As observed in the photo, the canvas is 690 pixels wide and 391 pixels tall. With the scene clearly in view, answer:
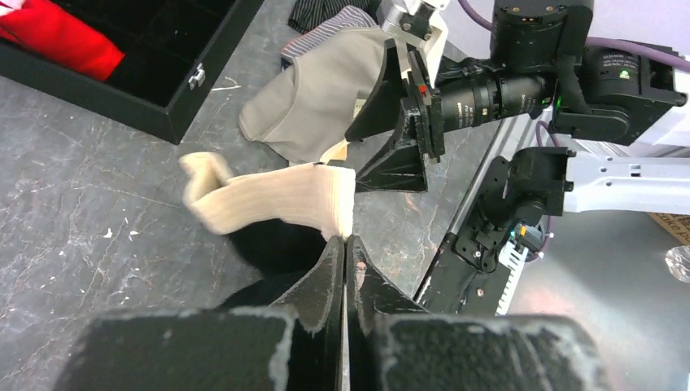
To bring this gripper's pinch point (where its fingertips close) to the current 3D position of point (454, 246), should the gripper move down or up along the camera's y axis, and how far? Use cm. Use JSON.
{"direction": "down", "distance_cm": 5.4}

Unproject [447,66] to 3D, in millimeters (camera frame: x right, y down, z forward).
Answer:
(92, -123, 333)

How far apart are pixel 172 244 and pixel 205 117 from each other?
0.174m

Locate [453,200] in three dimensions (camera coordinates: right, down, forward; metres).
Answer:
(0.160, 0.006, 0.546)

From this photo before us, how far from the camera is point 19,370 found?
33.6 cm

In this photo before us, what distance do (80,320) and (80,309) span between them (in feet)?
0.035

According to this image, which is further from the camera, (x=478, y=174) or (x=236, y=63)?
(x=478, y=174)

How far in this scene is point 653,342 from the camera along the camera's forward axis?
570 mm

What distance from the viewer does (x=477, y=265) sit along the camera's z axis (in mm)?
512

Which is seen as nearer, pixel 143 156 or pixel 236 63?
pixel 143 156

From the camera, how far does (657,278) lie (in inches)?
24.38

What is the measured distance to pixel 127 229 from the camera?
1.315 feet

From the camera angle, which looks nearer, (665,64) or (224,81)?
(665,64)

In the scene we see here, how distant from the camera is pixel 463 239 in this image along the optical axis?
520 mm

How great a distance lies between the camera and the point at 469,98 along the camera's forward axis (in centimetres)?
31.8

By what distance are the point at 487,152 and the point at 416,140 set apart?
1.129ft

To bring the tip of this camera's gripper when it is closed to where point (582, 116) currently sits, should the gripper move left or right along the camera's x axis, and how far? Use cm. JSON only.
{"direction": "right", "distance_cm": 19.3}

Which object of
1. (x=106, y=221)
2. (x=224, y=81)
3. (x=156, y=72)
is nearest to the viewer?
(x=106, y=221)

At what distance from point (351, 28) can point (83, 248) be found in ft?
1.408

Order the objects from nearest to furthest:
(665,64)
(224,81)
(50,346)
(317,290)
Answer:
(317,290) → (665,64) → (50,346) → (224,81)

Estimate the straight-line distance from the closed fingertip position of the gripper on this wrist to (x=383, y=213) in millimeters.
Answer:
358

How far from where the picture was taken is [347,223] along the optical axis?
0.509 ft

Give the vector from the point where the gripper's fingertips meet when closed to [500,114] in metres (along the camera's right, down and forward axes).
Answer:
(0.141, -0.095, 0.178)

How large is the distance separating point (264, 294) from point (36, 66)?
1.128 feet

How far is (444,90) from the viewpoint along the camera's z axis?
0.320 m

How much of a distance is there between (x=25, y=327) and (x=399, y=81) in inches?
17.76

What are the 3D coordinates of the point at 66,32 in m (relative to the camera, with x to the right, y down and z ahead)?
(-0.293, -0.169, 0.359)
